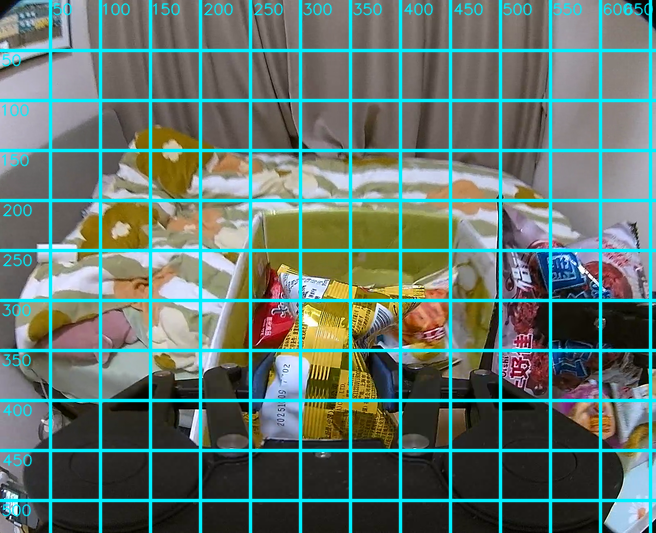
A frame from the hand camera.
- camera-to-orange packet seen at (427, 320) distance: 27.2 cm
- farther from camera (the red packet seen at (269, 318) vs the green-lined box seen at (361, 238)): the green-lined box
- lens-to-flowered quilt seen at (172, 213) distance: 93.8 cm
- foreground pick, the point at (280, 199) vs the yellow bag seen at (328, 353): the yellow bag seen at (328, 353)
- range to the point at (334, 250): 36.3 cm
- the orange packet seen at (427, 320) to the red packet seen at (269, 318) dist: 14.5 cm
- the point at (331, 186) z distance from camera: 103.0 cm
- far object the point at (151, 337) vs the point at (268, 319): the point at (151, 337)
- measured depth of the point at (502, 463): 4.8 cm
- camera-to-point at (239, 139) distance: 129.3 cm
